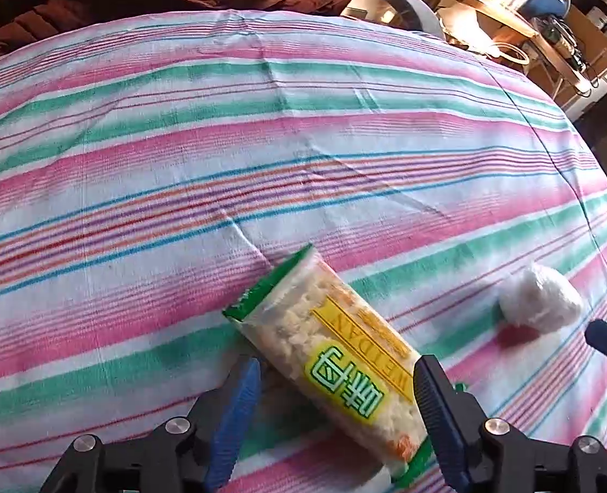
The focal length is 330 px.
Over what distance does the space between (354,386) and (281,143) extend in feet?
0.472

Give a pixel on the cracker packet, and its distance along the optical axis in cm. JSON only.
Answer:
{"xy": [338, 370], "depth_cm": 12.1}

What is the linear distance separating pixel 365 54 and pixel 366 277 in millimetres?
226

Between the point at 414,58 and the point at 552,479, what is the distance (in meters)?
0.371

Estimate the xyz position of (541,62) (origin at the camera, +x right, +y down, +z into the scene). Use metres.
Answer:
(1.282, -1.083, 1.302)

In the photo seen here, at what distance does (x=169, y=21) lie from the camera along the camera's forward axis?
23.0 centimetres

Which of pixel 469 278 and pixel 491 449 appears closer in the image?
pixel 491 449

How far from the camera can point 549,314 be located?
0.161m

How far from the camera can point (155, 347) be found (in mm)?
128

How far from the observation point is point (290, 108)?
21.2 centimetres

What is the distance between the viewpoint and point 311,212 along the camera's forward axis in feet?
0.591

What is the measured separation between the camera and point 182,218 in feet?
0.518

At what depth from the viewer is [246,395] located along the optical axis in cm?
9.7

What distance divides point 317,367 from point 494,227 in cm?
18.0

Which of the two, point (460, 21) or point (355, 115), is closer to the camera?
point (355, 115)

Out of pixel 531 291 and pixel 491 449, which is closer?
pixel 491 449

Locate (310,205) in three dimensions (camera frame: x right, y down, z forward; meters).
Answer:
(0.004, -0.023, 0.182)

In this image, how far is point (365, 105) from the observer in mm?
238
